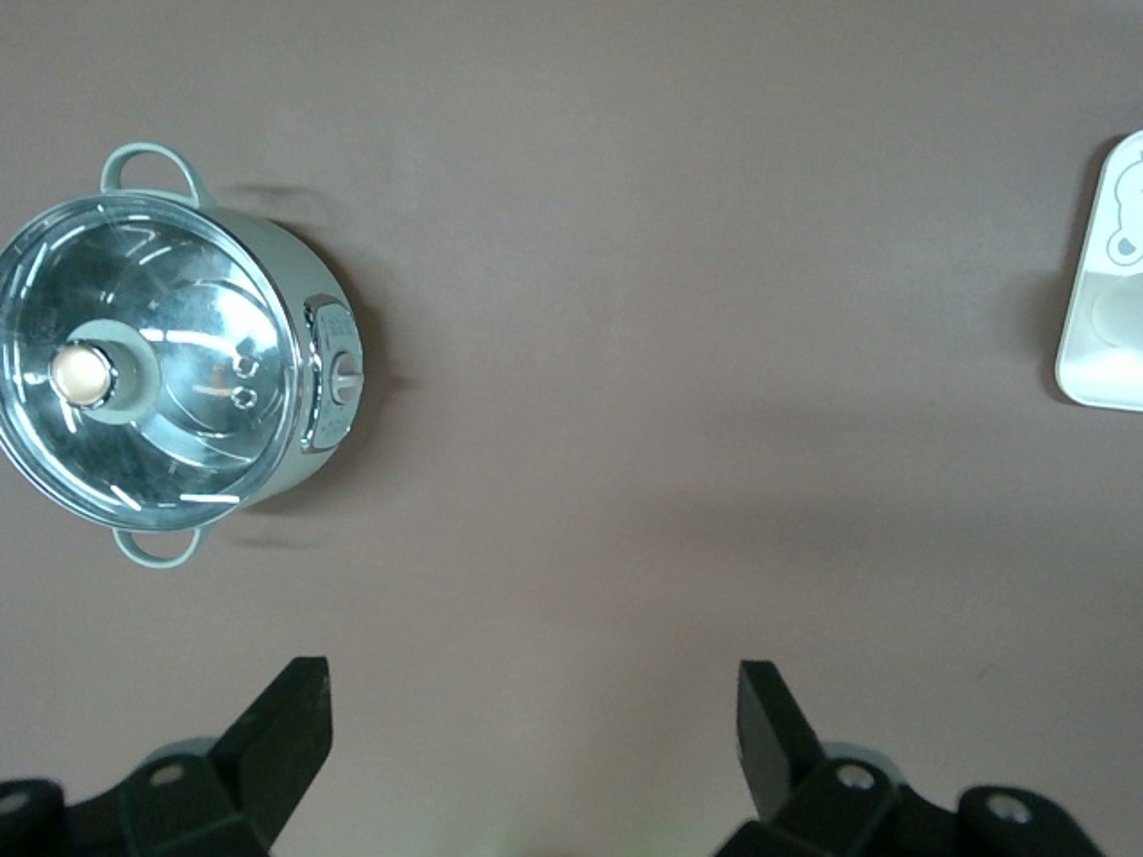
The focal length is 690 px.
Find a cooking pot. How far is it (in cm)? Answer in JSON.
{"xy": [181, 343], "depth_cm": 55.5}
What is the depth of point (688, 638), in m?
0.643
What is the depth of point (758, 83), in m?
0.559
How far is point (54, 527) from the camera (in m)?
0.659
